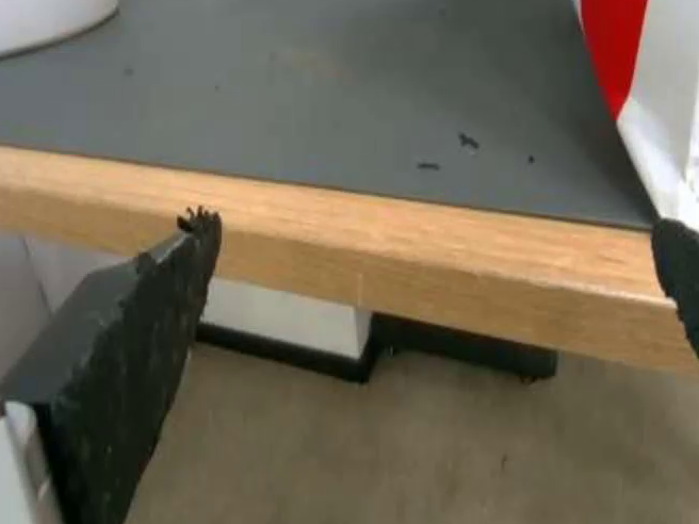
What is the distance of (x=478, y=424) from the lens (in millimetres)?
1247

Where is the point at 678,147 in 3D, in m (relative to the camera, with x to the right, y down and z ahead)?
(0.119, -0.031, 0.175)

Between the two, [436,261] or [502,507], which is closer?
[436,261]

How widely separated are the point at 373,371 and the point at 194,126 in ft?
3.692

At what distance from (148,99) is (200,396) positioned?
3.772 feet

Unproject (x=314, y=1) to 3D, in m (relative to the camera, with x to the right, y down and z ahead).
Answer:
(-0.032, -0.191, 0.503)

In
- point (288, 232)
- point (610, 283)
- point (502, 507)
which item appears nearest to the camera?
point (610, 283)

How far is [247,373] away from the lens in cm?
145.6

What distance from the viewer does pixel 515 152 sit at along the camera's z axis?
0.248m

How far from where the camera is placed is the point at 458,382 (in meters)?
1.337

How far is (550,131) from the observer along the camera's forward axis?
0.260 m

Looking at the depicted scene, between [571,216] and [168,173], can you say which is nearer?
[571,216]

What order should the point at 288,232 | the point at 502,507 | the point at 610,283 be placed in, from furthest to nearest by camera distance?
the point at 502,507 > the point at 288,232 > the point at 610,283

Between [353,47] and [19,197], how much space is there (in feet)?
0.744

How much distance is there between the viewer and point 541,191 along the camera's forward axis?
221 millimetres

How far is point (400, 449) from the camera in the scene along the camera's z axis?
1233 mm

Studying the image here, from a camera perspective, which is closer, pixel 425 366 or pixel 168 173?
pixel 168 173

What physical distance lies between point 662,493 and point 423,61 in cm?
106.2

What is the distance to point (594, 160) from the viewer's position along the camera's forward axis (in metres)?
0.234

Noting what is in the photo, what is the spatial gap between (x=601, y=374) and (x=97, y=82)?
4.118 feet

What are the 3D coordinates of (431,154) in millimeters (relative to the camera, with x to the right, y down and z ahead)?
(42, -40, 257)

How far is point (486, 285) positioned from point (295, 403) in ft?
3.993

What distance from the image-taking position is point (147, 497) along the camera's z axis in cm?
124.4
